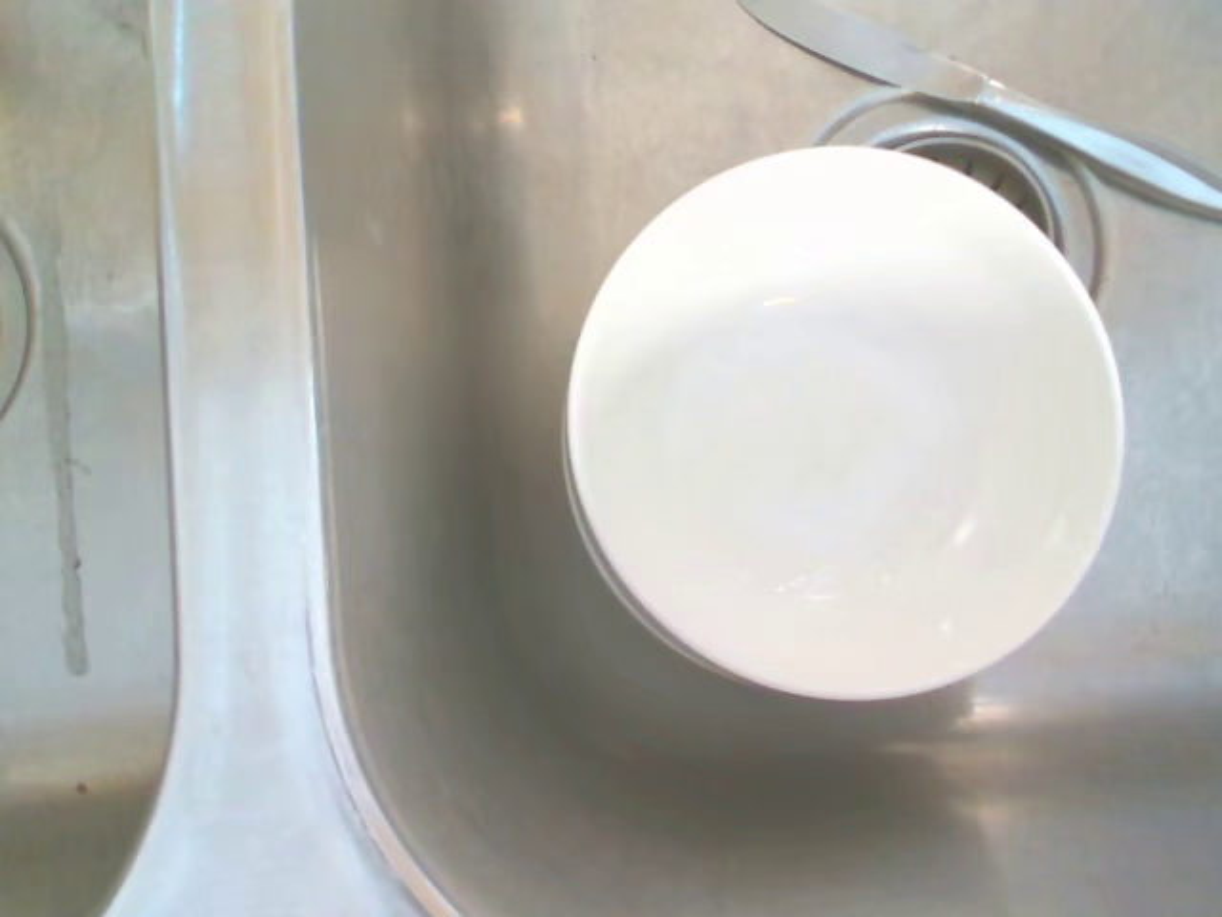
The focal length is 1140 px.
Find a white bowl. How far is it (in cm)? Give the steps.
Location: (844, 421)
Edge pixels: (572, 378), (1122, 469)
Size in pixels = √((1122 - 572)² + (469 - 378)²) = 557 px
Actual size ≈ 14.7 cm
Distance = focal length · actual size / size in pixels = 1140 · 14.7 / 557 = 30.1 cm
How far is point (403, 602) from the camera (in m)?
0.270
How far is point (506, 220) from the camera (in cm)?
39.7
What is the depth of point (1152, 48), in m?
0.407
